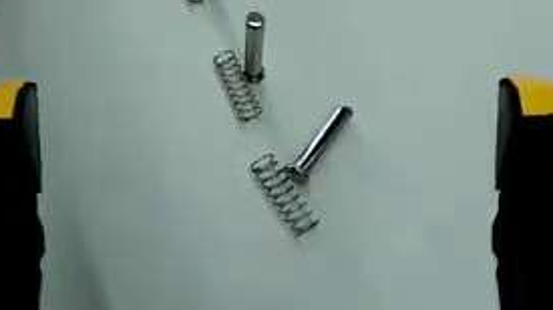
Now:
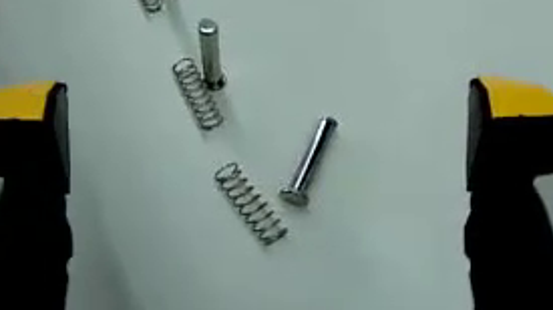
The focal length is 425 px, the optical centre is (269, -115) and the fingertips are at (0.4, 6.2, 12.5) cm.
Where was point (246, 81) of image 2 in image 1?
[278, 72]
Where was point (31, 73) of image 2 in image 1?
[65, 57]
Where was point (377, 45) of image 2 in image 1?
[405, 44]
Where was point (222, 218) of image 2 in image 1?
[255, 208]
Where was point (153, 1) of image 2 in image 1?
out of view
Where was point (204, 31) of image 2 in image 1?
[251, 24]
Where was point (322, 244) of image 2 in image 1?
[347, 235]
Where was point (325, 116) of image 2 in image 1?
[342, 104]
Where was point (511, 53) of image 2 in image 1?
[535, 57]
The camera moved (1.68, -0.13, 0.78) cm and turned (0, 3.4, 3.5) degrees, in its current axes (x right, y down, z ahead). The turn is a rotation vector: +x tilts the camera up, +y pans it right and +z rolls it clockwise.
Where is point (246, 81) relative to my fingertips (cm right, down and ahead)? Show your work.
Match in image 1: (278, 72)
Lens distortion: too large to triangulate
Depth ~ 26.0 cm
Right of the camera ~ -1.5 cm
Down from the camera ~ 12.9 cm
Offset = (right, down, depth) - fingertips = (-1.5, 12.9, 26.0) - (0.4, 6.2, 12.5) = (-1.9, 6.7, 13.5) cm
Between the fingers? no
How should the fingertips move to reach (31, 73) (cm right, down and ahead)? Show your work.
Match in image 1: (65, 57)
Lens distortion: too large to triangulate
Depth ~ 24.5 cm
Right of the camera ~ -16.8 cm
Down from the camera ~ 13.3 cm
Offset = (right, down, depth) - fingertips = (-16.8, 13.3, 24.5) - (0.4, 6.2, 12.5) = (-17.2, 7.1, 12.0) cm
Between the fingers? no
